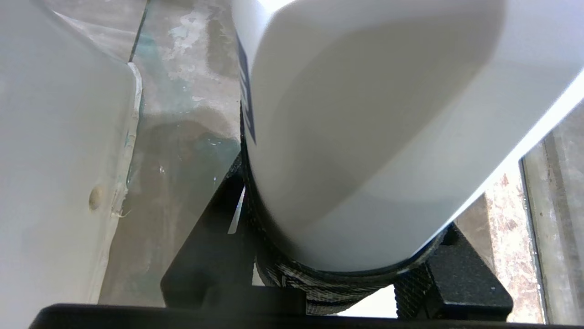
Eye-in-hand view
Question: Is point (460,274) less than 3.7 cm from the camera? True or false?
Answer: false

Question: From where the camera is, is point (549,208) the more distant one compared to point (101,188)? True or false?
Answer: true

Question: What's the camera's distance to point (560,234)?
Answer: That's 26.7 cm.

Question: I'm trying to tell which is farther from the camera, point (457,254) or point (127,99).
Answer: Point (127,99), I'd say.

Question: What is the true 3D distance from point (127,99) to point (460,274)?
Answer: 27.7 cm or so.

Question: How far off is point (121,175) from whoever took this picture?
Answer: Looks like 23.6 cm.

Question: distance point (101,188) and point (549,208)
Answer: roughly 40.0 cm

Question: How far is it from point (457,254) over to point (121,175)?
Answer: They're about 24.3 cm apart.

